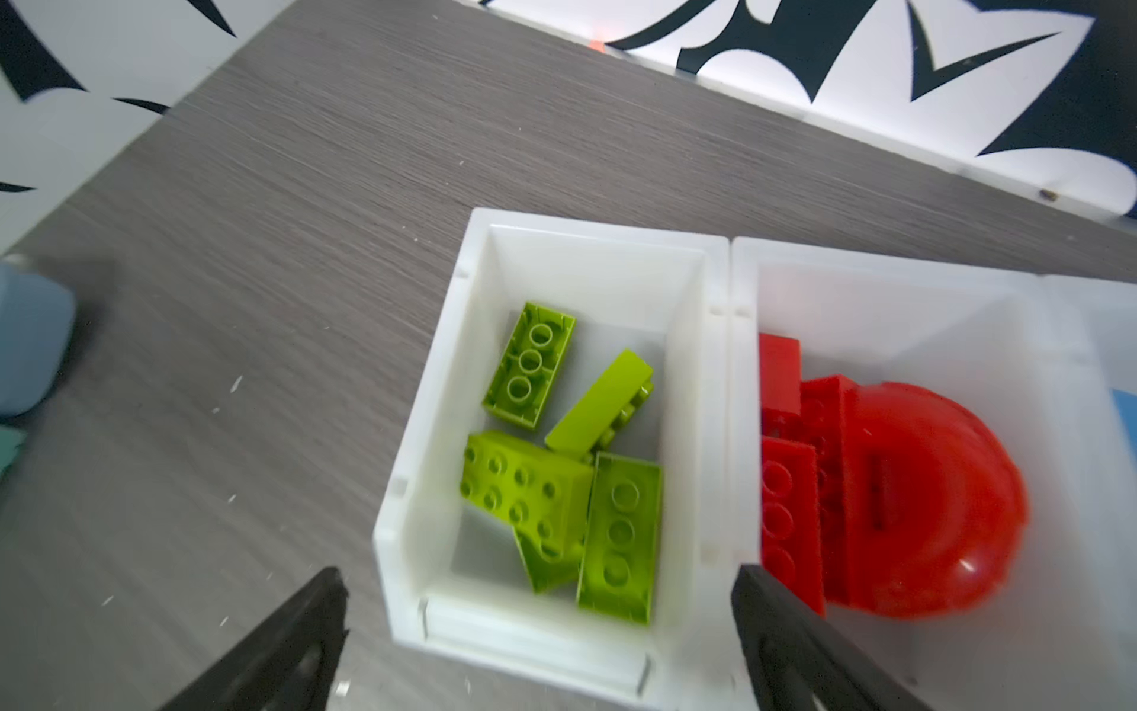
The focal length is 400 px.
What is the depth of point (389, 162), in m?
0.32
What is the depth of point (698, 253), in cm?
17.6
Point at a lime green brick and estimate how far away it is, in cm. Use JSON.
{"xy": [527, 368], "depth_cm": 22.7}
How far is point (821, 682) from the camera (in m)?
0.07
